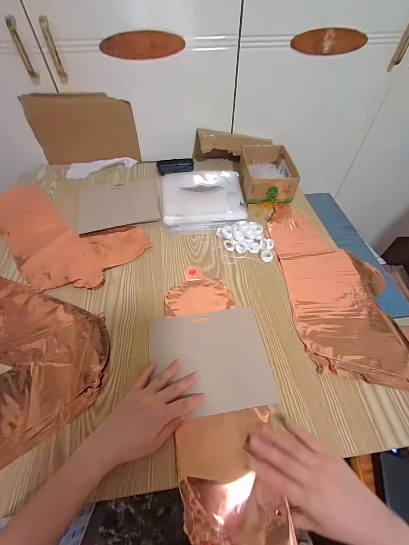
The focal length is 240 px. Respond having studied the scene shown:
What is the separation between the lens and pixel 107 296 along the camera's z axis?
0.47m

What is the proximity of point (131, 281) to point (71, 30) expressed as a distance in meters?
0.59

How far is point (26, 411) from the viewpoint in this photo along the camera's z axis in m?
0.35

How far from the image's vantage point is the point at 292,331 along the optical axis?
16.93 inches

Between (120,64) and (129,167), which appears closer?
(120,64)

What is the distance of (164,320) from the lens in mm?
445

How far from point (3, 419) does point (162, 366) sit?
0.23 metres

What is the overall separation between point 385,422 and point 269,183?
51.8cm

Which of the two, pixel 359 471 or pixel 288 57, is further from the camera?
pixel 288 57

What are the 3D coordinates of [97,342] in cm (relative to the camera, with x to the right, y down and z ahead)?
(-18.2, 11.9, 41.4)

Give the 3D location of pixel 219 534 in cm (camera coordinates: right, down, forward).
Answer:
(1.7, 30.2, 28.1)

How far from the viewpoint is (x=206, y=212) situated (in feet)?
1.99

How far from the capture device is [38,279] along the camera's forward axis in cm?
49.5

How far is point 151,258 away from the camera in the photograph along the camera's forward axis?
53.4cm

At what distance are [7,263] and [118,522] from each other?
519 mm

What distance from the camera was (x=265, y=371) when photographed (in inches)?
15.38

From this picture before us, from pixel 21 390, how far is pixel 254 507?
361 millimetres

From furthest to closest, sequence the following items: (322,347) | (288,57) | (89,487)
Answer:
(288,57)
(322,347)
(89,487)

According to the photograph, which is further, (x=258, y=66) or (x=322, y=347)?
(x=258, y=66)

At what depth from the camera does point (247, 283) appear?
0.50 meters

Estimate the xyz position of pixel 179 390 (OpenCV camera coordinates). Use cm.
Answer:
(-3.7, 17.1, 35.4)

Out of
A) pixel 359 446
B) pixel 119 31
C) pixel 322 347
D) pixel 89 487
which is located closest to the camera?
pixel 89 487

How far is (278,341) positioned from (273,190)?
38.9 cm
